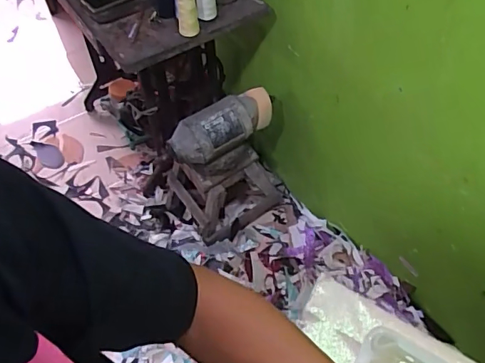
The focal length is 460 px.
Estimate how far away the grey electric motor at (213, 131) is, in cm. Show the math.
Edge pixels: (172, 153), (270, 100)
True size: about 29.3 cm
Apparent size = sqrt((270 - 172)^2 + (153 - 100)^2) = 111 px
Distance from the camera = focal length * true size / apparent size = 460 * 29.3 / 111 = 121.4 cm
